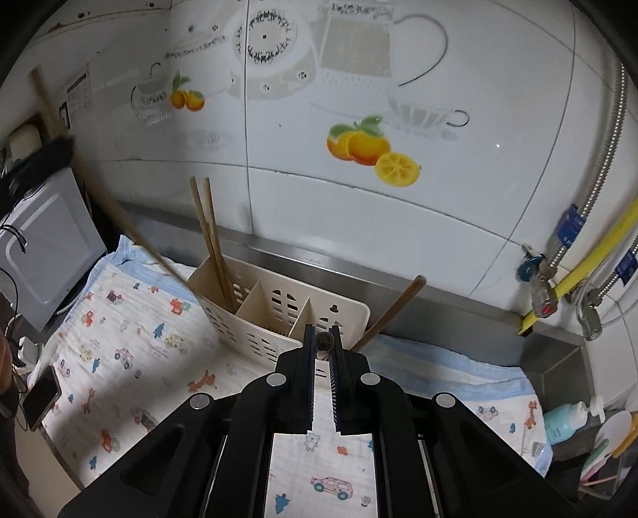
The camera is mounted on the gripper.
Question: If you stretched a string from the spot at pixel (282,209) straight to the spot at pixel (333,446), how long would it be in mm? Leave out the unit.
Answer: 320

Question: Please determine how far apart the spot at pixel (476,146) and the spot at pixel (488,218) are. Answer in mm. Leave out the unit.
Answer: 85

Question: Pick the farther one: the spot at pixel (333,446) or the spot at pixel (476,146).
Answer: spot at pixel (333,446)

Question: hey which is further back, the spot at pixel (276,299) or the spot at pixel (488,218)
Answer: spot at pixel (276,299)

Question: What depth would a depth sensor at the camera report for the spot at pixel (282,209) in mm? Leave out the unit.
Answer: 311

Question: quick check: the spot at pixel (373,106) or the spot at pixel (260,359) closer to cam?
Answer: spot at pixel (373,106)

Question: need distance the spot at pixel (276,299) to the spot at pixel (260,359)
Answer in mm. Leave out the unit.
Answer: 87

